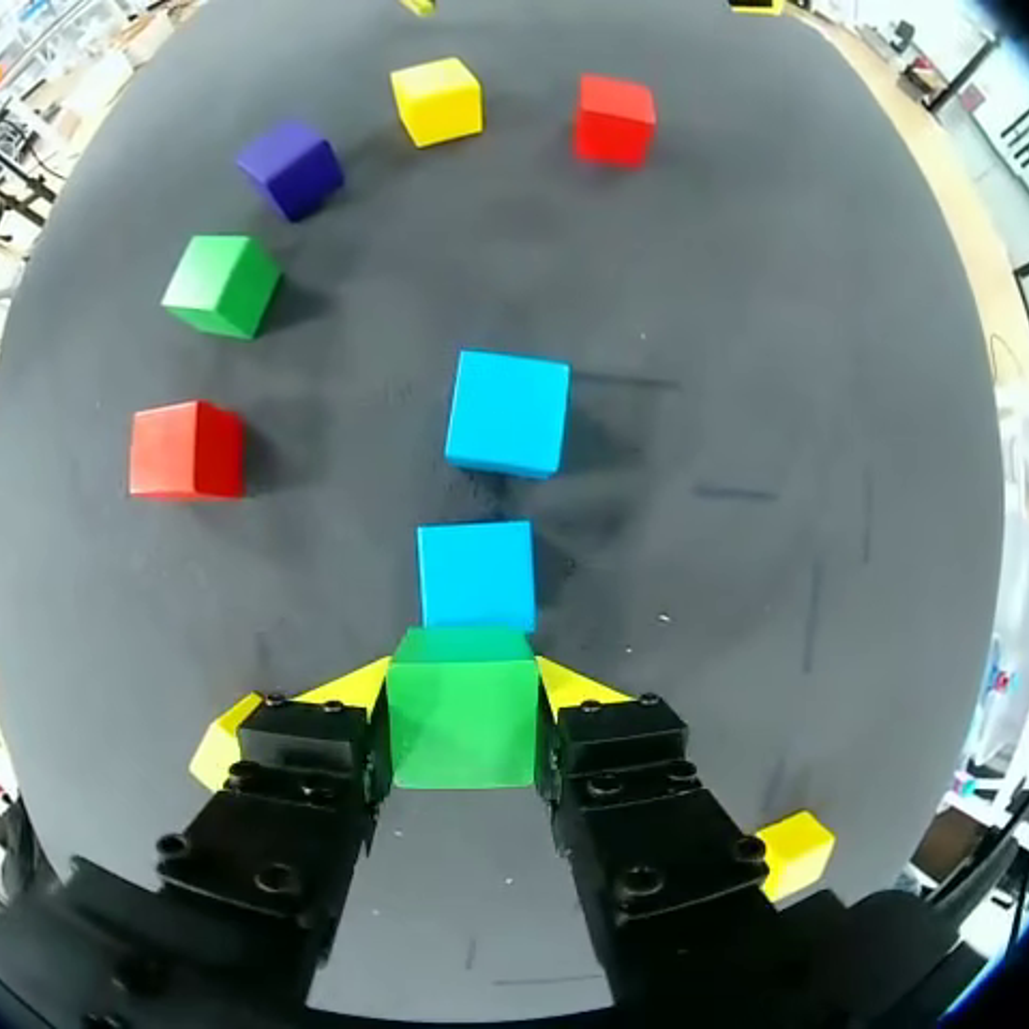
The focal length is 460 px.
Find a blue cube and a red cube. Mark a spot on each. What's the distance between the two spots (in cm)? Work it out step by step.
Blue cube: pixel (511, 397), depth: about 11.8 cm
Red cube: pixel (187, 444), depth: about 12.0 cm
Difference in the image plane: about 9.9 cm
Depth difference = 12.0 - 11.8 = 0.2 cm
Straight-line distance = sqrt(difference in the image plane^2 + depth difference^2) = sqrt(9.9^2 + 0.2^2) = 9.9 cm
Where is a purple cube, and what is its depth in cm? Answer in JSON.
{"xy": [290, 161], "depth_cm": 12.3}
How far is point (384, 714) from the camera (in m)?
0.08
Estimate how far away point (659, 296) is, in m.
0.15
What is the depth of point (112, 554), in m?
0.15
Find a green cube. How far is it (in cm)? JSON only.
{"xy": [219, 290], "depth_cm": 12.1}
